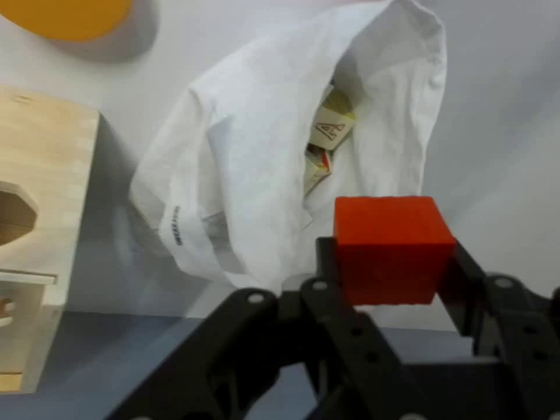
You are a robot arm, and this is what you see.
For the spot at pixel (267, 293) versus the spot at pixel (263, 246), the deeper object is the spot at pixel (263, 246).
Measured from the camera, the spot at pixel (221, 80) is 23.3 cm away.
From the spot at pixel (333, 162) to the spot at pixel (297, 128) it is 11.3 cm.
